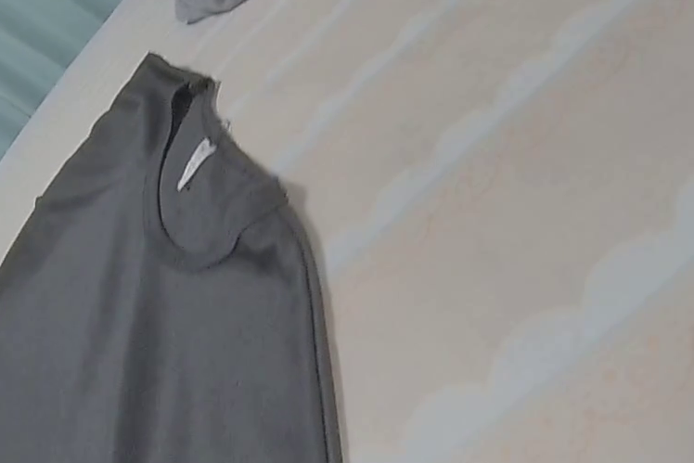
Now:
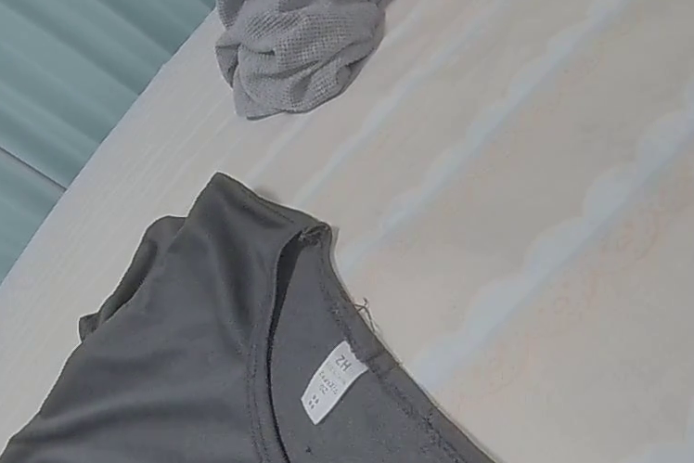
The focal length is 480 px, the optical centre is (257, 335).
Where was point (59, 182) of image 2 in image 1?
[24, 106]
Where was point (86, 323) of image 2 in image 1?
[40, 202]
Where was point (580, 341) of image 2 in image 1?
[370, 124]
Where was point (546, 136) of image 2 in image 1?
[381, 3]
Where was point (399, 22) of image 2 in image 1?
out of view
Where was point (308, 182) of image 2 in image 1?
[218, 64]
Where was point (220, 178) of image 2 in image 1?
[150, 57]
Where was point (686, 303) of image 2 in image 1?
[443, 87]
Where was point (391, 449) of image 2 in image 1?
[241, 218]
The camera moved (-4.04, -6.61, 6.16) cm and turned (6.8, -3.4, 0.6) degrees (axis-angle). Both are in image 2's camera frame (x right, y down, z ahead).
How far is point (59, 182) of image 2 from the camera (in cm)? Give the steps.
Same point in image 1: (24, 106)
Lens distortion: too large to triangulate
Depth by eye ≈ 159.7 cm
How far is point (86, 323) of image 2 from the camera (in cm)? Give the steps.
Same point in image 1: (40, 202)
Lens distortion: too large to triangulate
Depth by eye ≈ 41.3 cm
